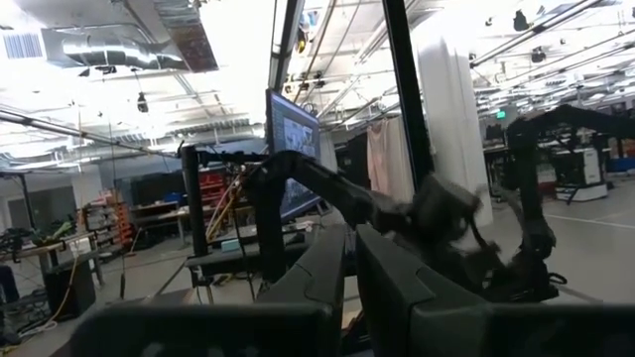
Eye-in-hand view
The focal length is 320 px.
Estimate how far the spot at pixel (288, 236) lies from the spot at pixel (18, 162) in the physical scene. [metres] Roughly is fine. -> 5.0m
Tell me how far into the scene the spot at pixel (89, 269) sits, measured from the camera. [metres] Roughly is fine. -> 3.8m
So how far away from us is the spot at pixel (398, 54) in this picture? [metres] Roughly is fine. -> 0.7m
